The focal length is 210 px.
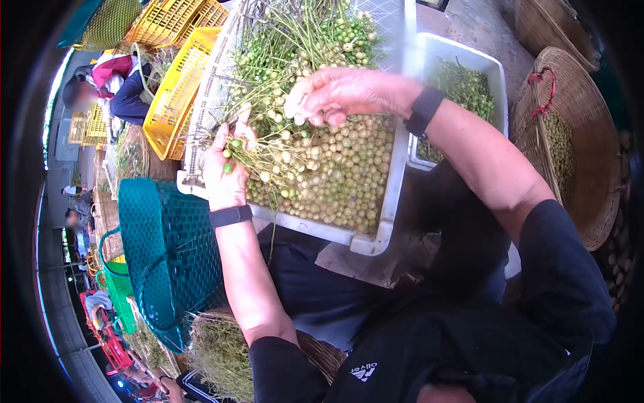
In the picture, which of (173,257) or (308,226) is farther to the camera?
(173,257)

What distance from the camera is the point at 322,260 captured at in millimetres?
748

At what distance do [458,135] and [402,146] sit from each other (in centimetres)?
13.8

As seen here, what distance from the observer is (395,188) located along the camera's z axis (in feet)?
1.077

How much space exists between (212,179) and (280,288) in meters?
0.205

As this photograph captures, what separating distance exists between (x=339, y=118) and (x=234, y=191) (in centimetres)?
17.2

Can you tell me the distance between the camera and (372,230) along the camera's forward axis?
14.39 inches

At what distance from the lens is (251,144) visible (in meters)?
0.280

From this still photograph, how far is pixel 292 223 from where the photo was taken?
39.5 centimetres

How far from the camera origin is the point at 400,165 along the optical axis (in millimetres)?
319

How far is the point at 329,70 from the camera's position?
0.212 metres

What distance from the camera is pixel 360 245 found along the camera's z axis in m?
0.335

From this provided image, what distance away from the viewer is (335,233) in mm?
371

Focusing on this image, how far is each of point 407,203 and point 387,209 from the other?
0.354 metres

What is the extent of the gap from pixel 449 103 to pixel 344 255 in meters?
0.627

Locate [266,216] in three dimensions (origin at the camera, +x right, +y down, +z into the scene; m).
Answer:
(-0.127, 0.038, 0.415)

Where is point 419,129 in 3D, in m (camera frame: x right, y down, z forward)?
(0.108, -0.080, 0.214)

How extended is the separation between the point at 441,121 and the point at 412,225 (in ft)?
1.723

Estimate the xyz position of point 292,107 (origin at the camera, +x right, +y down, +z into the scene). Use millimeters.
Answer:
(-46, -121, 253)
